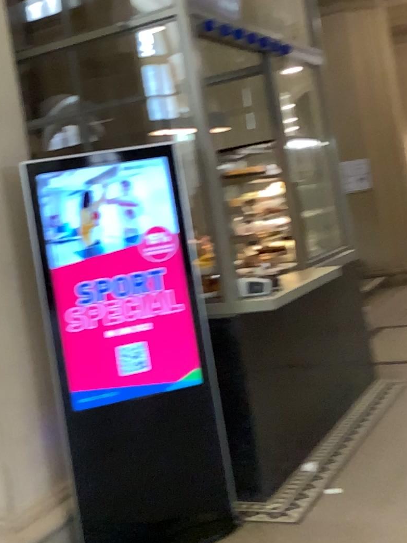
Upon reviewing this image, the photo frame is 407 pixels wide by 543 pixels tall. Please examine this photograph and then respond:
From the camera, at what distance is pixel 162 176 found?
154 inches

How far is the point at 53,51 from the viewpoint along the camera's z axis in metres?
4.54

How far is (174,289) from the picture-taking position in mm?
3946

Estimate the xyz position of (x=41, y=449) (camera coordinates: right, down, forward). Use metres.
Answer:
(-0.75, 0.82, 3.85)

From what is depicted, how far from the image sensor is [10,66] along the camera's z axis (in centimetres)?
395

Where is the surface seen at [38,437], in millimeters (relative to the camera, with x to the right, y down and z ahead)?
(-764, 762, 3840)

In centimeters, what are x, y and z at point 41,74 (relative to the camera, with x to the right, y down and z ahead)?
(-95, -116, 477)

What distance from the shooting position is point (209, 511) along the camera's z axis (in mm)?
4027

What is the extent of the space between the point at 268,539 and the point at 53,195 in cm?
179

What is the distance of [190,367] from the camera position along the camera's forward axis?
13.1ft

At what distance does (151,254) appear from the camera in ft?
12.8

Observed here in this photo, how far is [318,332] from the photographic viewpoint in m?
4.93

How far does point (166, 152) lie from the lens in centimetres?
396
